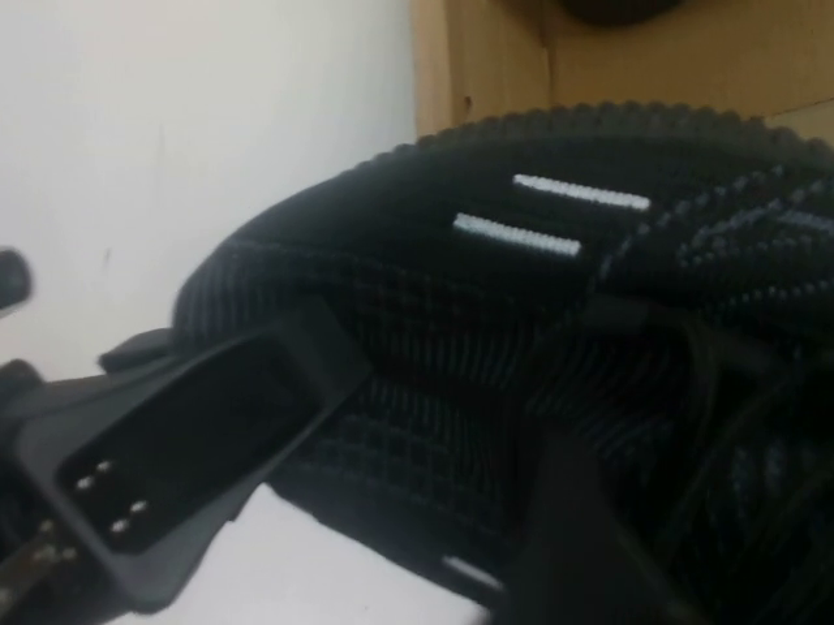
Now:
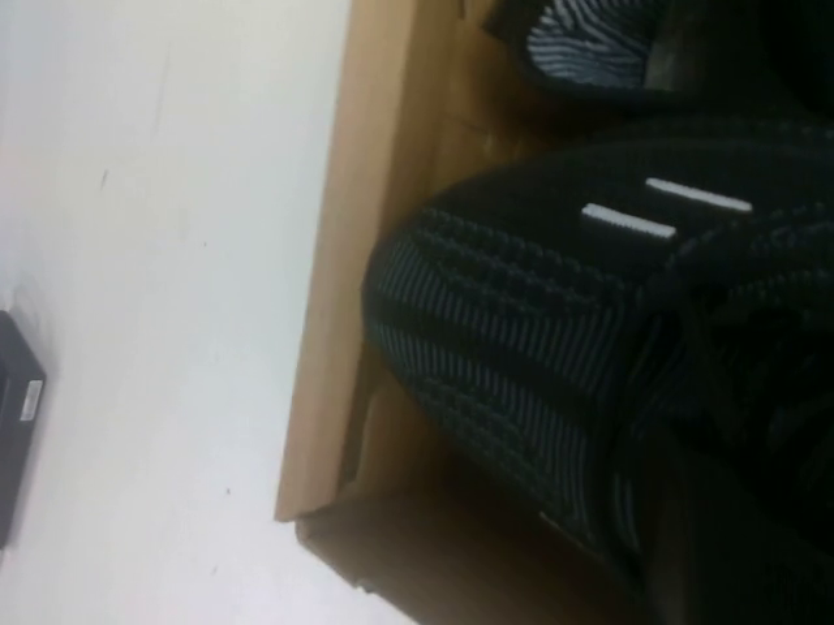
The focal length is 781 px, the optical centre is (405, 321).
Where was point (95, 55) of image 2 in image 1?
[70, 177]
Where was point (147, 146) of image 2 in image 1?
[140, 220]
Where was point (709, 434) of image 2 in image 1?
on the gripper
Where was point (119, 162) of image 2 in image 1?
[111, 245]
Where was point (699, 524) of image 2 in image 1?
on the gripper
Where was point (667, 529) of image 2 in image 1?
on the gripper
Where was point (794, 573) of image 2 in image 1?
on the gripper
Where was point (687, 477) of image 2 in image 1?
on the gripper
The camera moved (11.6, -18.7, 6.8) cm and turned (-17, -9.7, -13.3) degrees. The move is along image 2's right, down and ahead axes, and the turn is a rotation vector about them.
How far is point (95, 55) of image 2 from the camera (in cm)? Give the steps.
Match in image 1: (70, 177)
Lens distortion: small
Corrected for the turn = (70, 177) rotated by (17, 9.7, 13.3) degrees = (259, -133)
Disparity in y = -133 - 55 = -188 px
Pixels from centre = -133 - 321 = -454 px
Depth = (focal length * move down - pixels from centre * move ahead) / disparity = (781 * (-18.7) - (-454) * 6.8) / (-188) = (-14604.7 - (-3087.2)) / (-188) = -11517.5 / (-188) = 61.3 cm
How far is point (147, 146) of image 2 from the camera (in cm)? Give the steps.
Match in image 1: (140, 220)
Lens distortion: small
Corrected for the turn = (140, 220) rotated by (17, 9.7, 13.3) degrees = (322, -70)
Disparity in y = -70 - 146 = -216 px
Pixels from centre = -70 - 321 = -391 px
Depth = (focal length * move down - pixels from centre * move ahead) / disparity = (781 * (-18.7) - (-391) * 6.8) / (-216) = (-14604.7 - (-2658.8)) / (-216) = -11945.9 / (-216) = 55.3 cm
